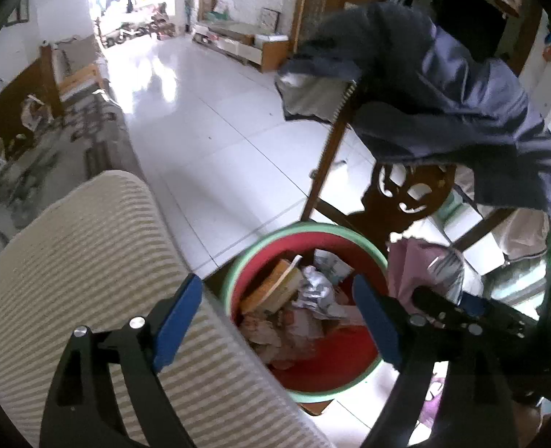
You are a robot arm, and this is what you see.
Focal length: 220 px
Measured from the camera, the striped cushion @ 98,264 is 0.180 m away.
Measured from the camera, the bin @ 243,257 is 0.285 m away.
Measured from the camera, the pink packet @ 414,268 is 0.150 m away.
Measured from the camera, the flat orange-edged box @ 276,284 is 0.349 m away.
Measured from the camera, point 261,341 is 0.357 m away.
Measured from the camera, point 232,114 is 1.512 m away.
